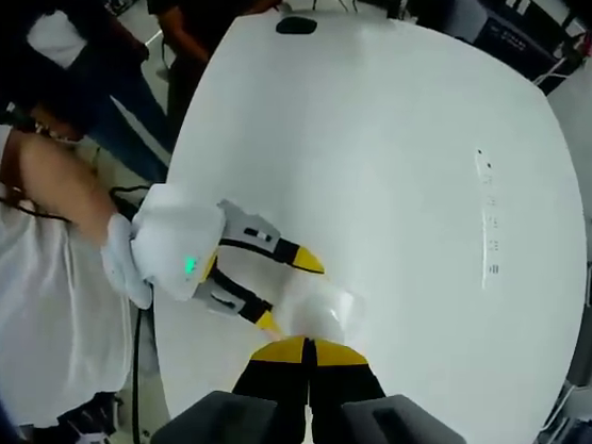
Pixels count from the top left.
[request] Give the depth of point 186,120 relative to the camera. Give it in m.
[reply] 0.384 m
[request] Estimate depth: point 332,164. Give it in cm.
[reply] 33.9 cm
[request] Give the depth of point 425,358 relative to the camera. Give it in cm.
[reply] 26.6 cm
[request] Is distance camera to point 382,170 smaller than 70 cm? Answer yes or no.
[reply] yes
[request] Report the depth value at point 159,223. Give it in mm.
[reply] 110 mm
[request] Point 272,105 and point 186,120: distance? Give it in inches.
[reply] 7.0 in
